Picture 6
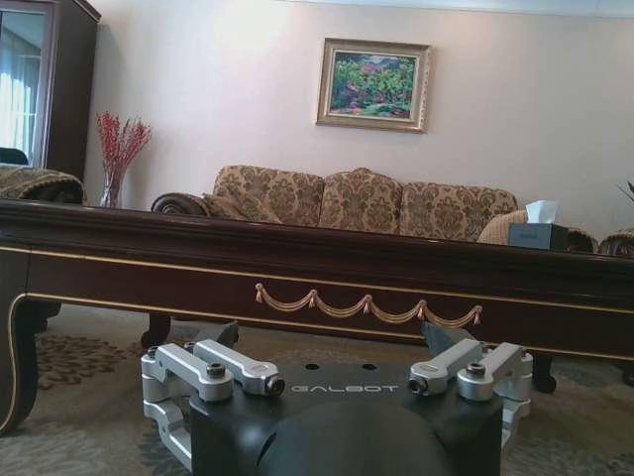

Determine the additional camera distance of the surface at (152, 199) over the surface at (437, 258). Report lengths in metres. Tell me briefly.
2.20 metres farther.
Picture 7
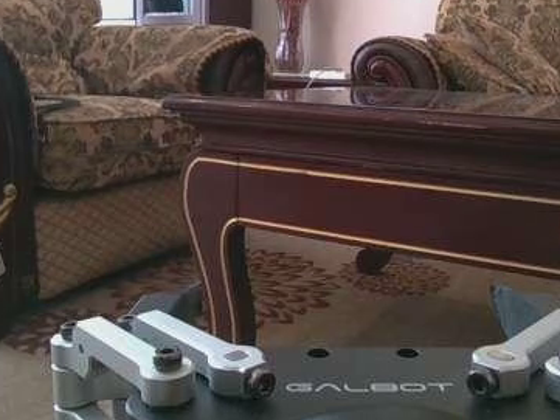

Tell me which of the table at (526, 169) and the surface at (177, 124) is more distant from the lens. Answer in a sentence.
The surface at (177, 124) is further.
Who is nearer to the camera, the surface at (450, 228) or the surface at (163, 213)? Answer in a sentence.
It's the surface at (450, 228).
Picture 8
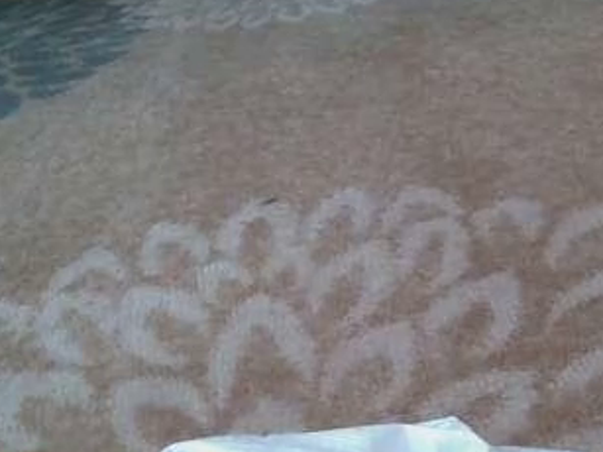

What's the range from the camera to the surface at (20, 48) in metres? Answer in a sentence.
The surface at (20, 48) sits about 0.72 metres away.
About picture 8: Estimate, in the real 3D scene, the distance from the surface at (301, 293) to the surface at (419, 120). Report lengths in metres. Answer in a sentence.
It comes to 0.17 metres.
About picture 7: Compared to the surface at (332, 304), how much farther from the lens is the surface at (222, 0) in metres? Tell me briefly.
1.60 metres farther.
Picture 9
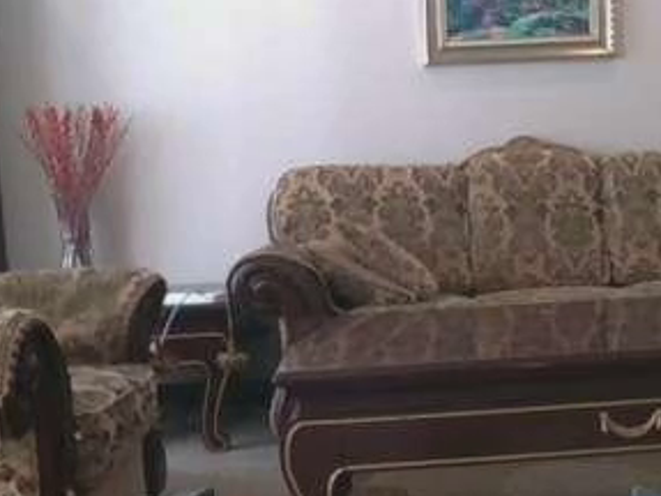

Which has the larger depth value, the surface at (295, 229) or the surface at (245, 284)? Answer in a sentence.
The farther one is the surface at (295, 229).
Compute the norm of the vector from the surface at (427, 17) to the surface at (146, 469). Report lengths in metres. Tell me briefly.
2.21 metres or so.
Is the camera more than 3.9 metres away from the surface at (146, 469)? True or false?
False.
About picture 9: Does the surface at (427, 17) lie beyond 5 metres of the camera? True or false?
False.
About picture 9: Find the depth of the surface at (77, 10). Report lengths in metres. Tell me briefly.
Roughly 3.73 metres from the viewpoint.
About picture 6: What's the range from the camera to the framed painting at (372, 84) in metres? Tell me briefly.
Roughly 2.84 metres from the viewpoint.
